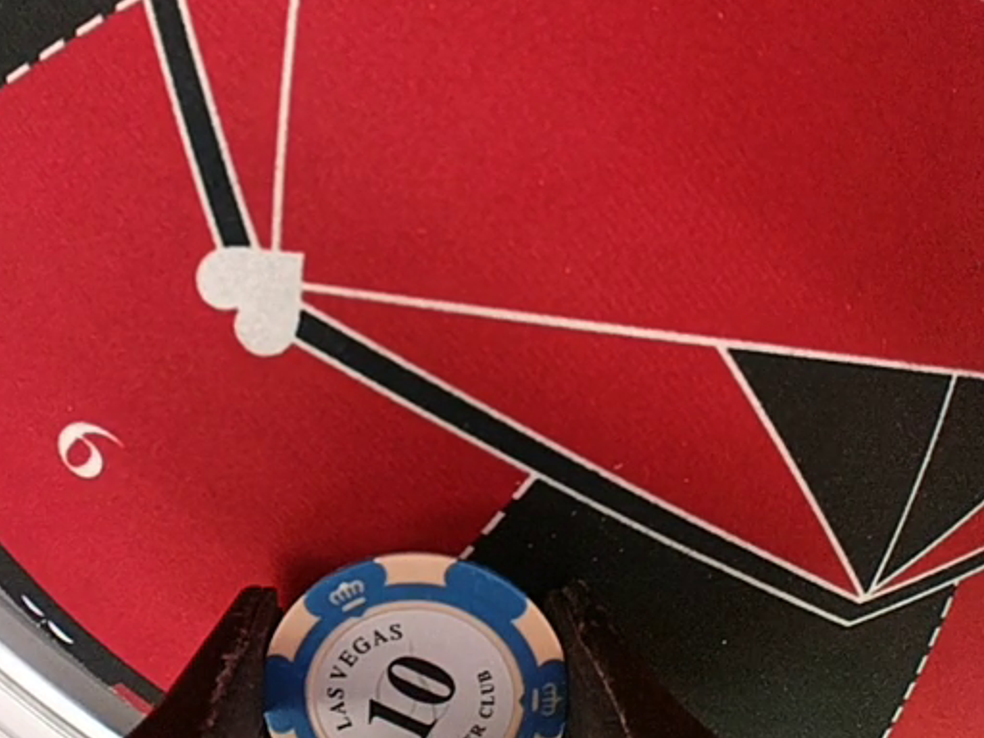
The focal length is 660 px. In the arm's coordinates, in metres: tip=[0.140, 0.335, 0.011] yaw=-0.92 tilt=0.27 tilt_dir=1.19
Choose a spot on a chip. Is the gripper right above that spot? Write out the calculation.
Chip: pixel (410, 648)
Where the gripper would land: (415, 615)
Error right in the image ≈ 0.001 m
Error up in the image ≈ 0.003 m
Image right, in the arm's axes = (cos(yaw), sin(yaw)) = (cos(-0.92), sin(-0.92)) = (0.606, -0.796)
Image up, in the arm's axes = (-sin(yaw), cos(yaw)) = (0.796, 0.606)
Move = error right × image right + error up × image up = 0.001 × (0.606, -0.796) + 0.003 × (0.796, 0.606) = (0.003, 0.001) m
Target = tip + move = (0.140, 0.335) + (0.003, 0.001) = (0.143, 0.336) m
Distance to move = √(0.003² + 0.001²) = 0.003 m
Lined up (within 0.02 m)? 0.003 < 0.02, so yes
